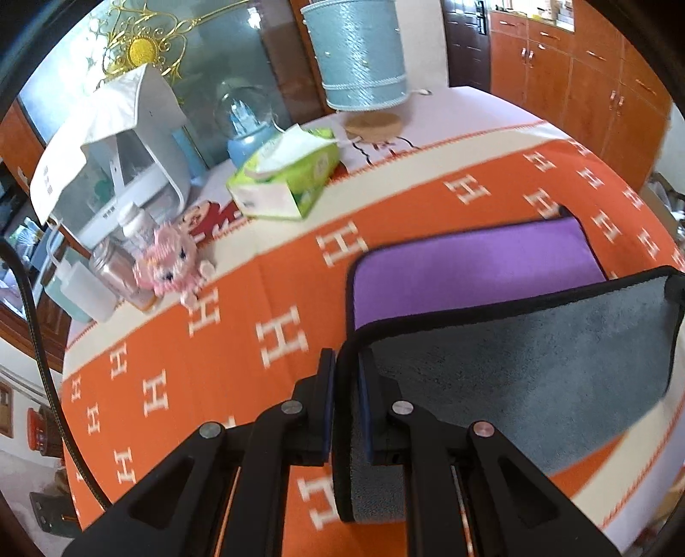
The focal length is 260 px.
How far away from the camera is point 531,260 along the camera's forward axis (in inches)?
8.18

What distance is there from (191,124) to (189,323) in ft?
1.409

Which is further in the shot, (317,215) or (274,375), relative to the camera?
(317,215)

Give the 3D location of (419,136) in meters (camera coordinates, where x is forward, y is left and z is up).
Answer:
(0.362, -0.128, 0.251)

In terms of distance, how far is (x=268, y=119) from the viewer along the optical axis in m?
0.351

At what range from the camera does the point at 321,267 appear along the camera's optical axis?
262mm

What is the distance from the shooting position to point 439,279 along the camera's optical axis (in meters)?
0.222

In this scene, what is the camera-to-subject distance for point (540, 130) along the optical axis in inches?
13.00

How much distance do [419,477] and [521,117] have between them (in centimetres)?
62.7

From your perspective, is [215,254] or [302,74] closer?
[215,254]

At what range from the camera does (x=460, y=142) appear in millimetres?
336

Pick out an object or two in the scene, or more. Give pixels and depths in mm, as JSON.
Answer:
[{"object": "towel", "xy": [471, 274], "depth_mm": 216}, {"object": "small pink toy", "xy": [171, 262], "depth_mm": 242}, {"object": "green tissue box", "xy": [287, 172], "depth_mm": 262}]

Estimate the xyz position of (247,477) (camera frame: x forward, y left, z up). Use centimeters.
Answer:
(5.1, 2.3, -4.6)

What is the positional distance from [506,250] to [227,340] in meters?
0.290

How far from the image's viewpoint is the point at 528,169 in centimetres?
28.0

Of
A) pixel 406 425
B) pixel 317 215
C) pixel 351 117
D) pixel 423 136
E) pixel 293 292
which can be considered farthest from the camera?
pixel 351 117

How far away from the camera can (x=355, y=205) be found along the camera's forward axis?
0.983ft

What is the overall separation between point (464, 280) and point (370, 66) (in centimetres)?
30.1
